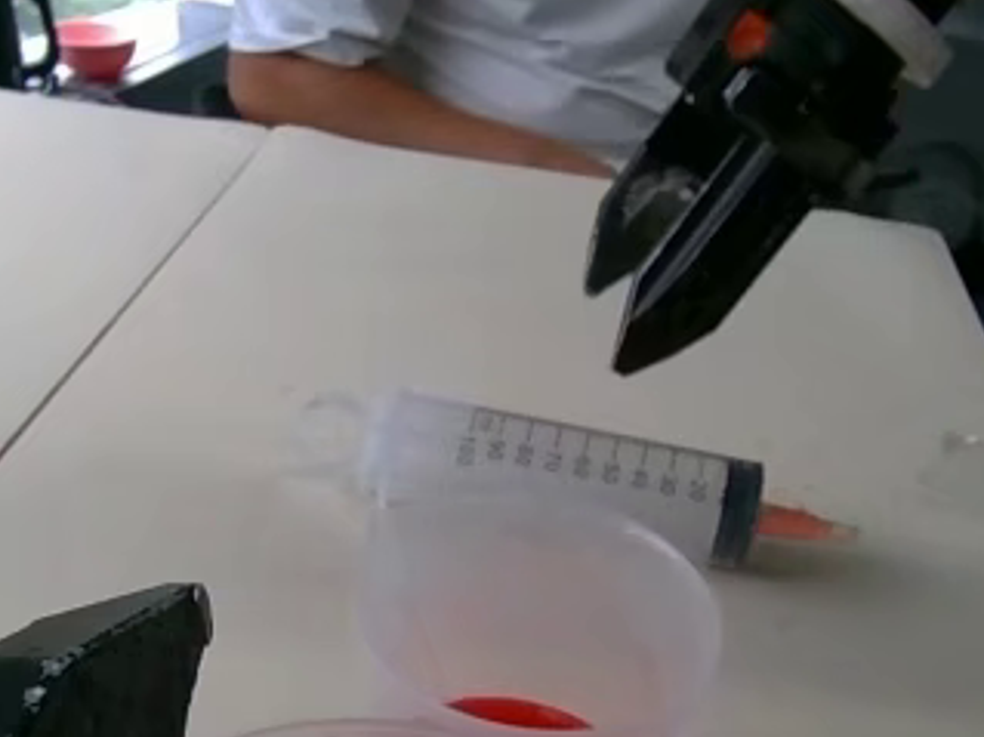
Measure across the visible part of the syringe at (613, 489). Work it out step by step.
Real span ~ 17.5 cm
Endpoints: (363, 440), (853, 536)
Span in pixels = sqrt((853 - 363)**2 + (536 - 440)**2) = 499 px
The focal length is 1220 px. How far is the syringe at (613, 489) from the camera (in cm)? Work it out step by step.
Depth = focal length * real span / span in pixels = 1220 * 17.5 / 499 = 42.8 cm
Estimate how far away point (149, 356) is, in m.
0.474
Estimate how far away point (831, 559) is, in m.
0.416
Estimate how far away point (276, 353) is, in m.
0.487
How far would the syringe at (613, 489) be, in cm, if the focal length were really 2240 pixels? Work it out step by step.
Depth = focal length * real span / span in pixels = 2240 * 17.5 / 499 = 78.6 cm
